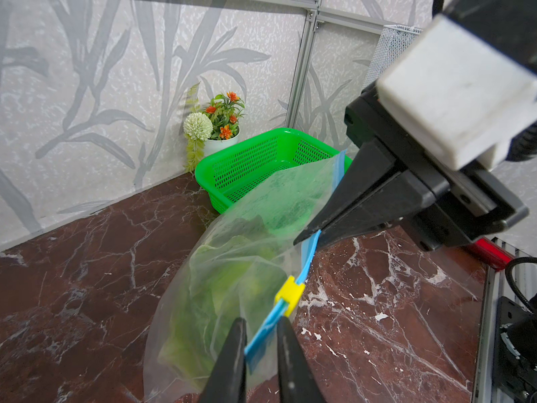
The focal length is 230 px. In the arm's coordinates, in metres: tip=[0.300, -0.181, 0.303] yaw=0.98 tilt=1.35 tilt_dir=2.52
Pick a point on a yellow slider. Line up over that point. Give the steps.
Yellow slider: at (290, 291)
Spot straight below the gripper: (264, 328)
Error right in the picture ≈ 0.011 m
Error up in the picture ≈ 0.014 m
Picture right, in the arm's axes = (cos(yaw), sin(yaw)) = (cos(0.98), sin(0.98)) = (0.557, 0.830)
Picture up, in the arm's axes = (-sin(yaw), cos(yaw)) = (-0.830, 0.557)
Move = error right * picture right + error up * picture up = 0.011 * (0.557, 0.830) + 0.014 * (-0.830, 0.557) = (-0.005, 0.017) m
New position = tip + move = (0.300, -0.181) + (-0.005, 0.017) = (0.295, -0.164) m
Distance to move = sqrt((-0.005)^2 + 0.017^2) = 0.018 m
Lined up before moving (within 0.02 m)? 0.018 < 0.02, so yes
